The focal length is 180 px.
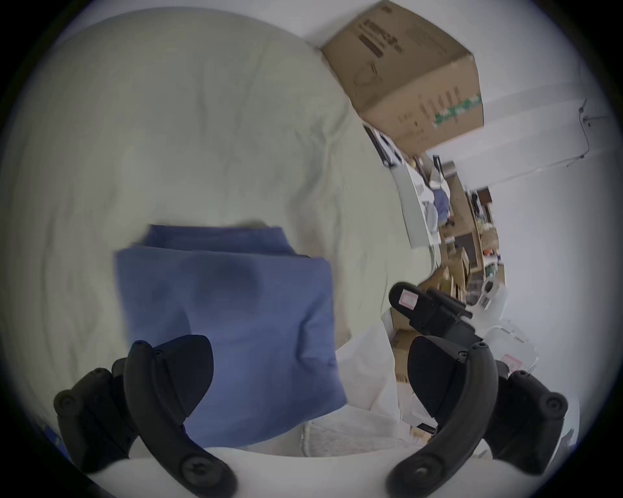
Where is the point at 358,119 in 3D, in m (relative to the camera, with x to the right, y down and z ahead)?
(0.153, -0.435, 0.503)

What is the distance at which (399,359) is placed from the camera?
1033mm

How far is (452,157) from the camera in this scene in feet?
5.685

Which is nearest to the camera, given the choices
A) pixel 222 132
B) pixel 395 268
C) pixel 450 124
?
pixel 222 132

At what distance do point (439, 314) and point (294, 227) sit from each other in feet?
0.706

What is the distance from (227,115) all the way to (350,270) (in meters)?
0.319

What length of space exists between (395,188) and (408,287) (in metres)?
0.444

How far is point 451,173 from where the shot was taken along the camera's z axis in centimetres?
119.4

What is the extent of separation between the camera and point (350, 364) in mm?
299

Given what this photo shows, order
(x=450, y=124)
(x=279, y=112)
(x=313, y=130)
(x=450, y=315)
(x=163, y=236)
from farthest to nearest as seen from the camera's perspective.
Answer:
1. (x=450, y=124)
2. (x=313, y=130)
3. (x=279, y=112)
4. (x=450, y=315)
5. (x=163, y=236)

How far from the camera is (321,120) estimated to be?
0.353 meters

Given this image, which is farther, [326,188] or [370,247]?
[370,247]

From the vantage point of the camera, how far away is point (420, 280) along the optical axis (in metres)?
0.551

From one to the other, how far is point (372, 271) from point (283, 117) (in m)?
0.342

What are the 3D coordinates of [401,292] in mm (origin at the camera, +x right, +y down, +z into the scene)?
(106, 51, 199)

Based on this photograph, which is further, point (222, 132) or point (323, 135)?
point (323, 135)

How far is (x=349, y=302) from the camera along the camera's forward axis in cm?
29.6

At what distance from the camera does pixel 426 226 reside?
511 mm

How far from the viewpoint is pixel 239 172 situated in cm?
20.8

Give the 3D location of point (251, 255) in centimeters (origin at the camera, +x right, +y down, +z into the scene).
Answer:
(-5.7, 0.5, 16.9)

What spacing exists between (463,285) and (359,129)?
147.1 centimetres
